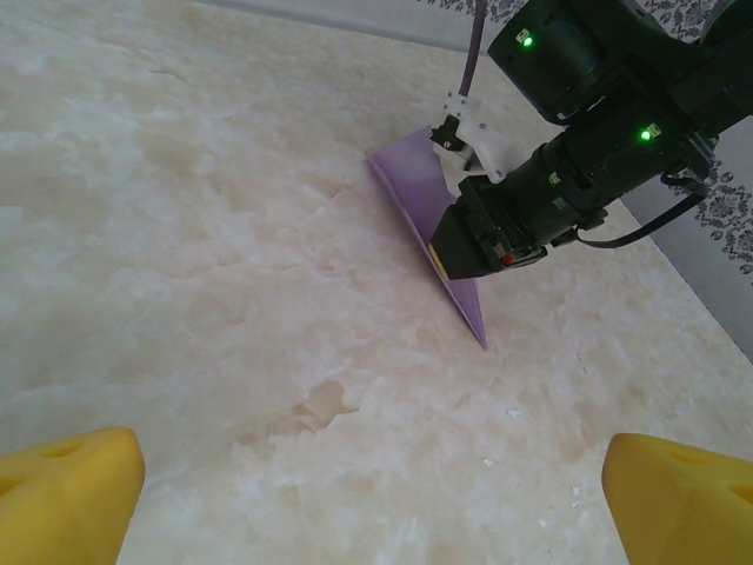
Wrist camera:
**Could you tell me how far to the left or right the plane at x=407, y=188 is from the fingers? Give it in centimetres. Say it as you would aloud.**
right by three centimetres

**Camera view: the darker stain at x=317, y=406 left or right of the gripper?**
left

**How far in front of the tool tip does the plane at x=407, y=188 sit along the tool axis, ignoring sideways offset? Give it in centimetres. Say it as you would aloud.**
thirty-six centimetres

